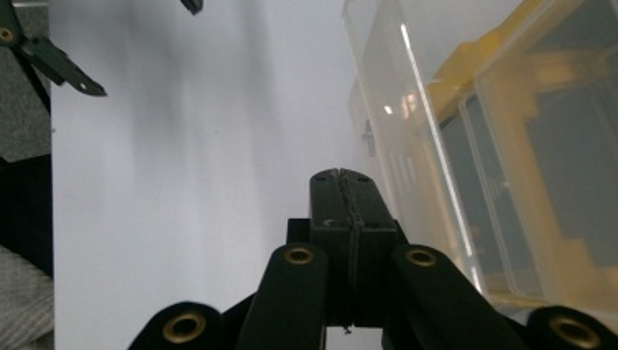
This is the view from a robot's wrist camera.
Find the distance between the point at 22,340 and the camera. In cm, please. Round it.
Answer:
28 cm.
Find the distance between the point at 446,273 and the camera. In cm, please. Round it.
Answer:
7 cm.
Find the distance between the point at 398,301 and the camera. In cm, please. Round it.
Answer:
7 cm.
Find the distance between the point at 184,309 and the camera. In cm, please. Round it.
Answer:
6 cm.
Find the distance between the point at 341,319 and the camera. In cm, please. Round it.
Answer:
8 cm.
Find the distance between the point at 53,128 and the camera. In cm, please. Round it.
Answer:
28 cm.
